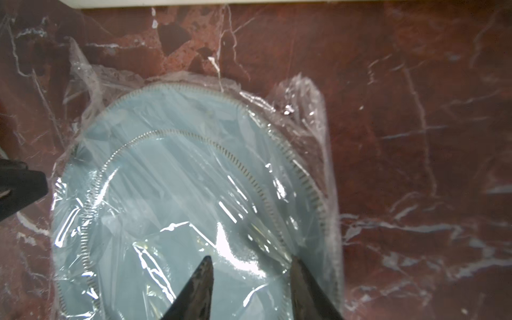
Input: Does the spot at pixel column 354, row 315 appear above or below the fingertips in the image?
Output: In the image, the spot at pixel column 354, row 315 is below the fingertips.
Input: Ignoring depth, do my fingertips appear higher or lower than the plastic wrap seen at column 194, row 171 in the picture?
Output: The fingertips are lower in the picture.
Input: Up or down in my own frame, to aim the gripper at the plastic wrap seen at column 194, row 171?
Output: The gripper should go up.
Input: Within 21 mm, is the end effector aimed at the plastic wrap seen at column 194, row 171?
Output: nope
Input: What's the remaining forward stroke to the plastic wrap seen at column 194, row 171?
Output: Close to 4.2 cm.
